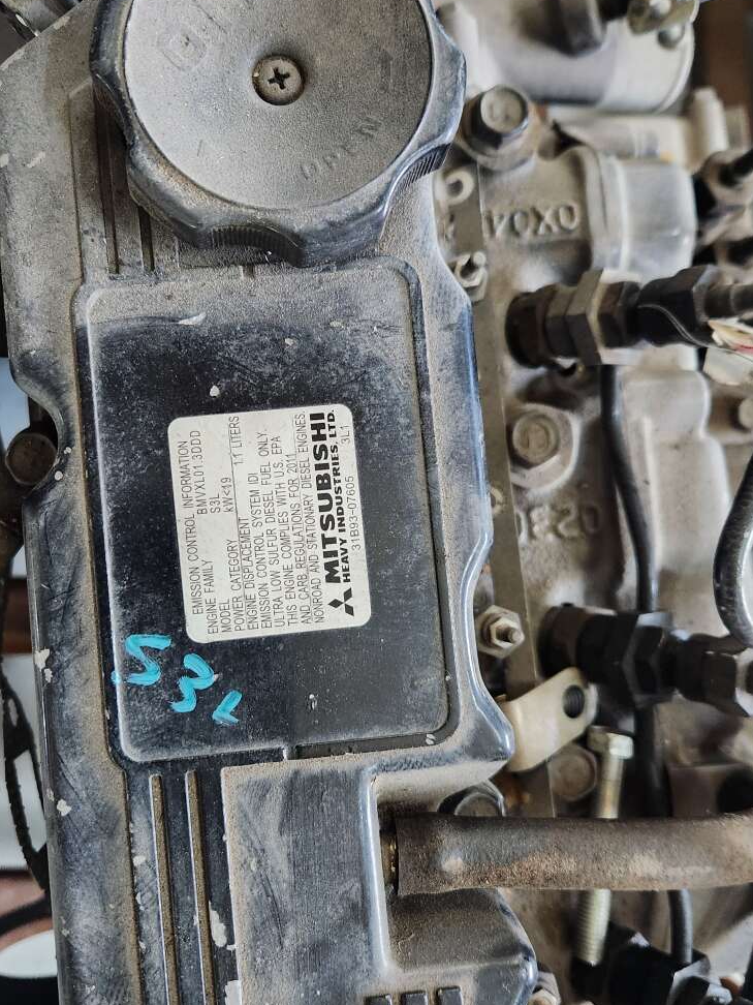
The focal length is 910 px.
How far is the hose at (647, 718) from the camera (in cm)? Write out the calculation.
Endpoints: (617, 370), (676, 963)
Real span ≈ 16.3 cm
Span in the image = √((676 − 617)² + (963 − 370)²) = 596 px
Depth = focal length × real span ÷ span in the image = 910 × 16.3 ÷ 596 = 24.9 cm
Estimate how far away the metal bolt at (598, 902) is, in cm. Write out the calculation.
Endpoints: (611, 731), (596, 965)
Real span ≈ 6.1 cm
Span in the image = √((611 − 596)² + (965 − 731)²) = 234 px
Depth = focal length × real span ÷ span in the image = 910 × 6.1 ÷ 234 = 23.7 cm
